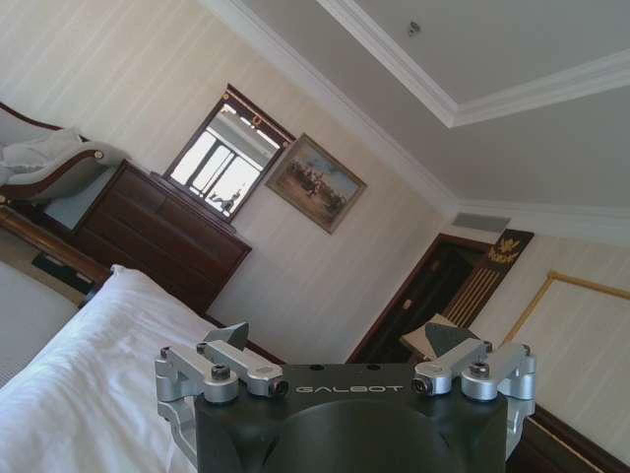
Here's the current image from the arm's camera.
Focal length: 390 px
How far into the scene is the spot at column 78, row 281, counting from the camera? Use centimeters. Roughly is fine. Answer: The spot at column 78, row 281 sits about 262 cm away.
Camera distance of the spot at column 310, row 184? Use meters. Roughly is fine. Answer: It's about 3.68 m away.
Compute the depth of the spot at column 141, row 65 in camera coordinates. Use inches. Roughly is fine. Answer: The camera is 126 in from the spot at column 141, row 65.
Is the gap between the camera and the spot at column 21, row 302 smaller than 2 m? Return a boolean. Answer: true
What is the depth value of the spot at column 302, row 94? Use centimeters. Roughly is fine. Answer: I'd say 356 cm.
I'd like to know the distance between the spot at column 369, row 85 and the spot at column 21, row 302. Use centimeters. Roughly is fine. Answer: Somewhere around 273 cm.
